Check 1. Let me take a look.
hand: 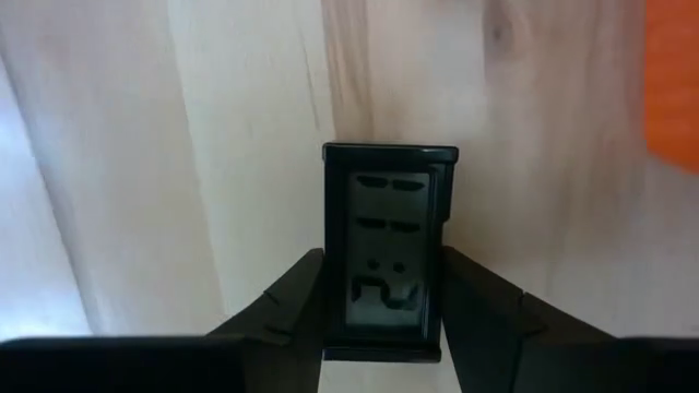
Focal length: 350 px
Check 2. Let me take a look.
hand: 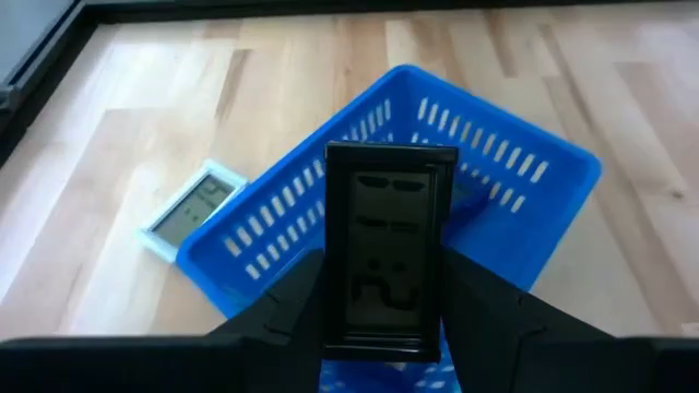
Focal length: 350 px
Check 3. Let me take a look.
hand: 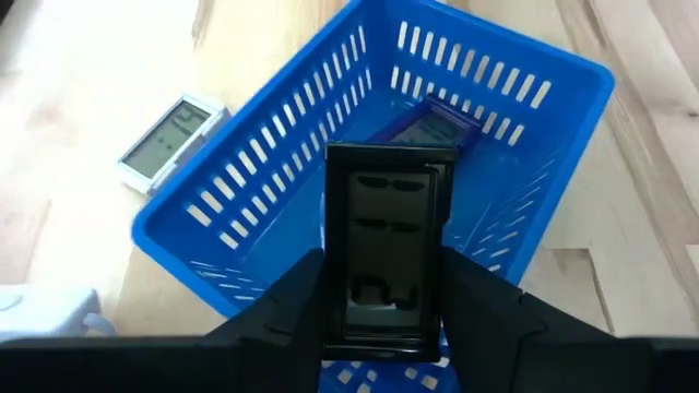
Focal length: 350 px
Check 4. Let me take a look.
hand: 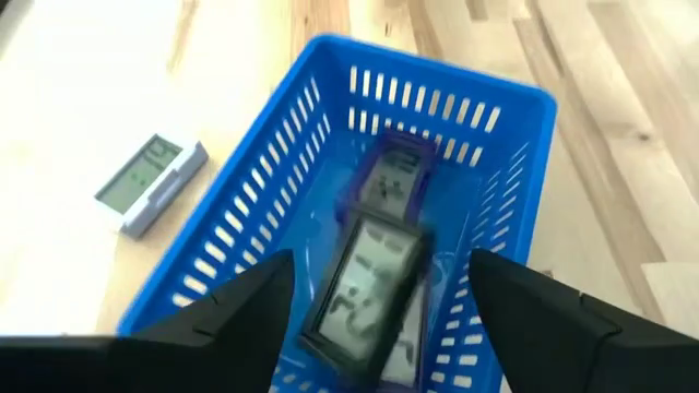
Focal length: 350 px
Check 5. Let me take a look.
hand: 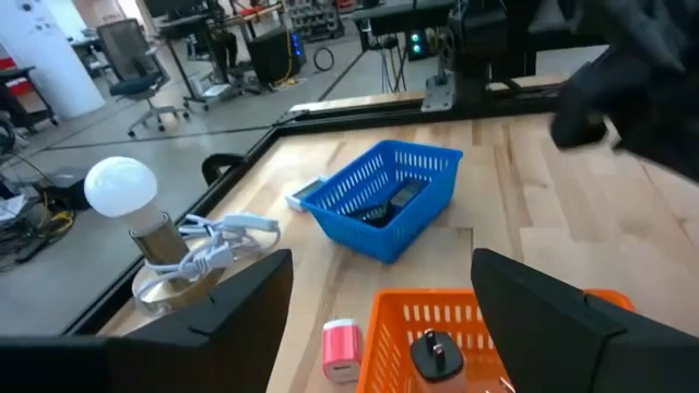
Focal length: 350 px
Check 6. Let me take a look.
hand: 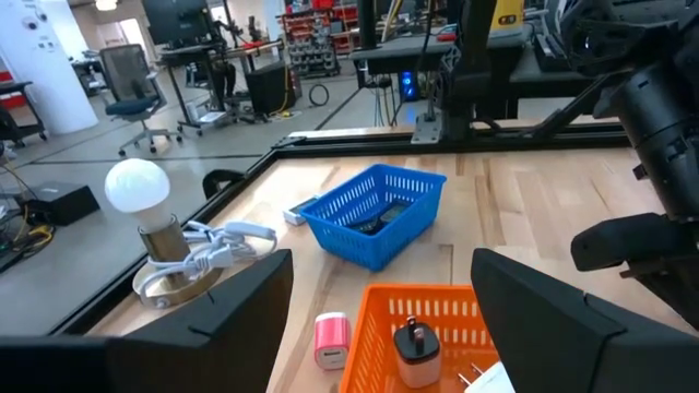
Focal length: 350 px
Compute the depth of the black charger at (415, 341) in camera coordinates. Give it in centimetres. Close to 24.9 centimeters.
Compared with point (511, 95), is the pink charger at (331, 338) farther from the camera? no
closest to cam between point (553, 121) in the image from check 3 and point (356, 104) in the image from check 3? The closer one is point (553, 121) in the image from check 3.
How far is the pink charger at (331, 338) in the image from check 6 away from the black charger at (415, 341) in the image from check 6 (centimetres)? It comes to 6.7 centimeters.
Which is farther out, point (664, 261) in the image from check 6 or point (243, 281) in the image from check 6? That would be point (664, 261) in the image from check 6.
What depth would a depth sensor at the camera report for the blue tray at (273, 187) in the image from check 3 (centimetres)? The camera is 16.9 centimeters from the blue tray at (273, 187) in the image from check 3.
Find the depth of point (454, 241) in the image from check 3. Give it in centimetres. 16.7 centimeters.
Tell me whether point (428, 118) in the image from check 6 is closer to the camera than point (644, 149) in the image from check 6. no
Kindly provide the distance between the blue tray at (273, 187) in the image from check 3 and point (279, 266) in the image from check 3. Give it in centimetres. Around 3.8 centimeters, point to point.
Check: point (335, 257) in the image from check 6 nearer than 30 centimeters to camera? no
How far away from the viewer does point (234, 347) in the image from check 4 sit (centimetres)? Its depth is about 6.5 centimeters.
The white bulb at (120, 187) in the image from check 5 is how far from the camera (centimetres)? Roughly 31.5 centimeters from the viewpoint.
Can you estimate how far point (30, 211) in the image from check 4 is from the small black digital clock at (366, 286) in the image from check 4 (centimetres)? 19.4 centimeters or so.
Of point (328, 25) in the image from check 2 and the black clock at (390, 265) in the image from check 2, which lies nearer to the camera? The black clock at (390, 265) in the image from check 2 is closest.
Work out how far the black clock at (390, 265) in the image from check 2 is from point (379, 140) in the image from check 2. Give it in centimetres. Approximately 12.5 centimeters.
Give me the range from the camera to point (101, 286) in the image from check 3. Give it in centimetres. Roughly 16.7 centimeters.
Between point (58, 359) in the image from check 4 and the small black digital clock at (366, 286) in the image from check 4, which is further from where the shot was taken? The farther one is the small black digital clock at (366, 286) in the image from check 4.
